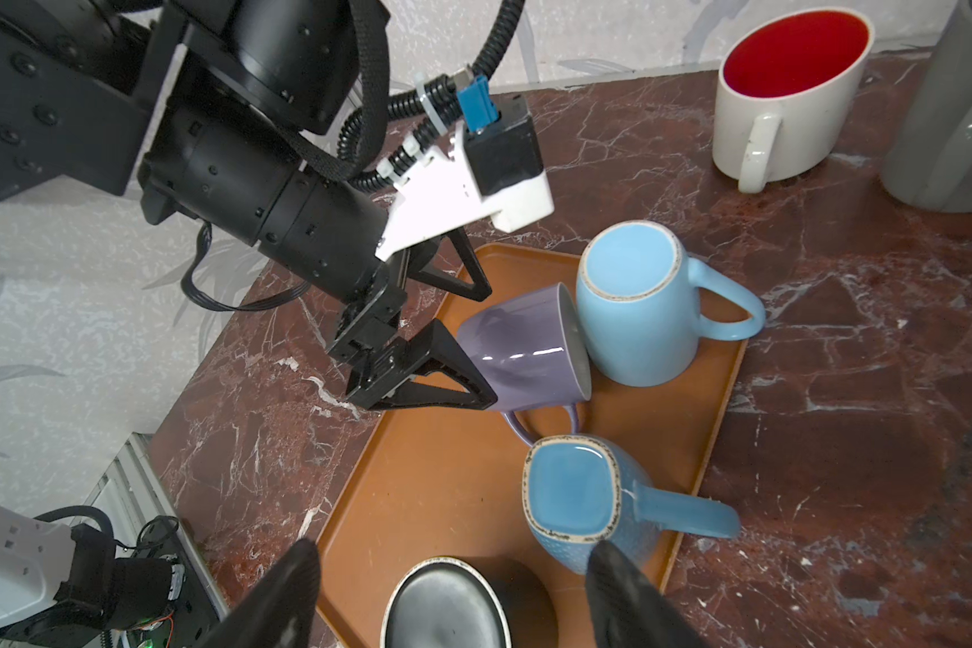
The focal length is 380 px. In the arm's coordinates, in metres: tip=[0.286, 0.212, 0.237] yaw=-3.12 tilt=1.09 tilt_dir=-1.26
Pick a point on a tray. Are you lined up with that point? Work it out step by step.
Tray: pixel (429, 499)
Going straight down, the gripper lands at: (567, 572)
Gap right in the image ~ -0.134 m
Gap up in the image ~ 0.059 m
Image right, in the arm's axes = (cos(yaw), sin(yaw)) = (cos(-3.12), sin(-3.12)) = (-1.000, -0.022)
Image up, in the arm's axes = (-sin(yaw), cos(yaw)) = (0.022, -1.000)
Move = gap right * image right + gap up * image up = -0.134 * (-1.000, -0.022) + 0.059 * (0.022, -1.000) = (0.135, -0.056) m
Target = tip + move = (0.286, 0.212) + (0.135, -0.056) = (0.421, 0.156) m
Length of the move = sqrt(0.135**2 + (-0.056)**2) = 0.146 m
Lined up (within 0.02 m)? 0.146 >= 0.02, so no
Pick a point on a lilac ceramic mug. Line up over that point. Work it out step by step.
Lilac ceramic mug: pixel (523, 342)
Going straight down, the gripper lands at: (567, 572)
Gap right in the image ~ -0.009 m
Gap up in the image ~ 0.134 m
Image right, in the arm's axes = (cos(yaw), sin(yaw)) = (cos(-3.12), sin(-3.12)) = (-1.000, -0.022)
Image up, in the arm's axes = (-sin(yaw), cos(yaw)) = (0.022, -1.000)
Move = gap right * image right + gap up * image up = -0.009 * (-1.000, -0.022) + 0.134 * (0.022, -1.000) = (0.012, -0.134) m
Target = tip + move = (0.286, 0.212) + (0.012, -0.134) = (0.298, 0.078) m
Length of the move = sqrt(0.012**2 + (-0.134)**2) = 0.135 m
Already lined up (within 0.02 m)? 0.135 >= 0.02, so no
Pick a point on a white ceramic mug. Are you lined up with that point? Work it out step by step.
White ceramic mug: pixel (792, 68)
Going straight down, the gripper lands at: (567, 572)
Gap right in the image ~ 0.227 m
Gap up in the image ~ 0.327 m
Image right, in the arm's axes = (cos(yaw), sin(yaw)) = (cos(-3.12), sin(-3.12)) = (-1.000, -0.022)
Image up, in the arm's axes = (-sin(yaw), cos(yaw)) = (0.022, -1.000)
Move = gap right * image right + gap up * image up = 0.227 * (-1.000, -0.022) + 0.327 * (0.022, -1.000) = (-0.220, -0.332) m
Target = tip + move = (0.286, 0.212) + (-0.220, -0.332) = (0.066, -0.120) m
Length of the move = sqrt((-0.220)**2 + (-0.332)**2) = 0.398 m
Lined up (within 0.02 m)? 0.398 >= 0.02, so no
